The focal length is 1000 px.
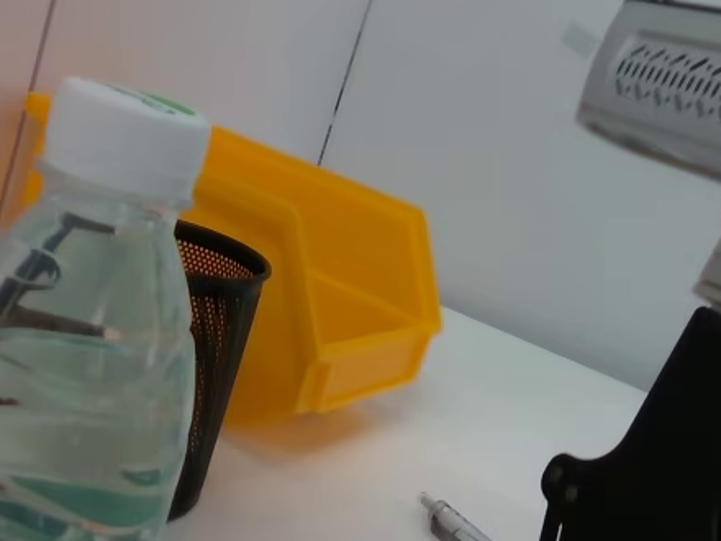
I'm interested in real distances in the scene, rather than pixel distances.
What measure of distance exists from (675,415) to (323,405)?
7.65 inches

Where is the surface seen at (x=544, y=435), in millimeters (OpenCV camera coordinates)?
(118, 105, 641)

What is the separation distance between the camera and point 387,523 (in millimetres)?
460

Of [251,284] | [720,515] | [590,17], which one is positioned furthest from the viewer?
[590,17]

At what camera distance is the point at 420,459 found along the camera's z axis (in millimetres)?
543

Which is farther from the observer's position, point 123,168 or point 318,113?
point 318,113

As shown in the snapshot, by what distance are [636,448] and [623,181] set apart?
1.800 ft

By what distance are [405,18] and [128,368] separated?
75.7 cm

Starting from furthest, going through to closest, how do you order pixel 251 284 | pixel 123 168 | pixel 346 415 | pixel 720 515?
pixel 346 415
pixel 251 284
pixel 720 515
pixel 123 168

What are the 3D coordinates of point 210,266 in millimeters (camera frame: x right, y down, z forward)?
(-66, -2, 441)

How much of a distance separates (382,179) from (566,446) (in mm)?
382

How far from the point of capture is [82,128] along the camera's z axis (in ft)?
0.636

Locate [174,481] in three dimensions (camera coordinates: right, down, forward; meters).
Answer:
(-0.041, 0.047, 0.227)

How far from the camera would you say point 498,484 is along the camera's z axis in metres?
0.543

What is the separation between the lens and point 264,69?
811 mm

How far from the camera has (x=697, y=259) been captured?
846mm

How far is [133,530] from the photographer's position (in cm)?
21.3

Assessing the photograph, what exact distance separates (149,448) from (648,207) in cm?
71.0

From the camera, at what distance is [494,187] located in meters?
0.902

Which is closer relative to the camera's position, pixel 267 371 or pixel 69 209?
pixel 69 209

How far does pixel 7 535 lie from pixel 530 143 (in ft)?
2.432

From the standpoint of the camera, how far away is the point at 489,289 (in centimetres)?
91.3

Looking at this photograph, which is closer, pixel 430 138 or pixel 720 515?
pixel 720 515
